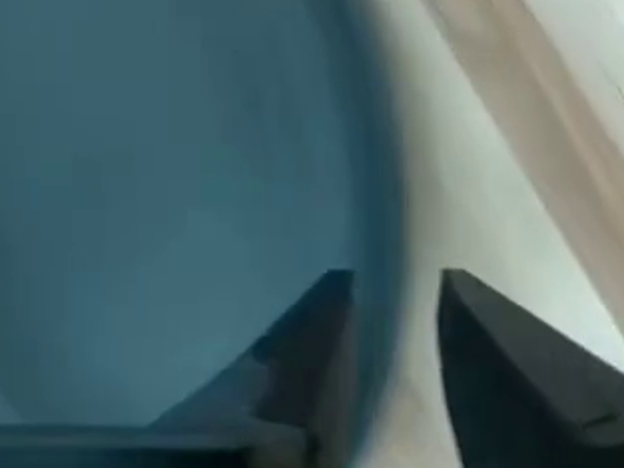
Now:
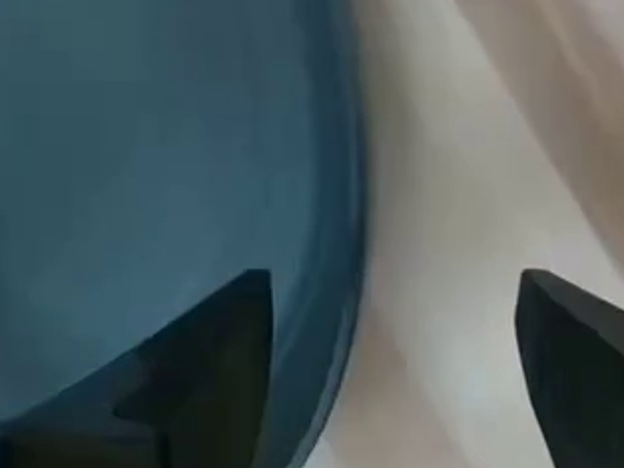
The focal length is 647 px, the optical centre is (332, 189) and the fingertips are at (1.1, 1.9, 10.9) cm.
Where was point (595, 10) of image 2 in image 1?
[593, 103]
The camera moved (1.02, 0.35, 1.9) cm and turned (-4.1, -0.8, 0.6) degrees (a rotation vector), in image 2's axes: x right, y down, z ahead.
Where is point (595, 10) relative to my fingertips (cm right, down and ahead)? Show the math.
Match in image 1: (593, 103)
Lens distortion: small
With the camera's turn undone = (593, 103) rotated by (4.1, 0.8, -0.6) degrees = (606, 52)
Shift in y = 52 − 10 = 42 px
Pixels from centre = 52 − 189 = -137 px
Depth = (focal length × move down − pixels from centre × move ahead) / shift = (647 × 0.35 − (-137) × 1.9) / 42 = (226.45 − (-260.3)) / 42 = 486.75 / 42 = 11.6 cm
Right of the camera = (x − centre x) × depth / focal length = (595 − 332) × 11.6 / 647 = 4.7 cm
Down from the camera = (y − centre y) × depth / focal length = (10 − 189) × 11.6 / 647 = -3.2 cm
From the fingertips = (right, down, depth) − fingertips = (4.7, -3.2, 11.6) − (1.1, 1.9, 10.9) = (3.6, -5.1, 0.7) cm
Would closing now pinch that exact spot? no
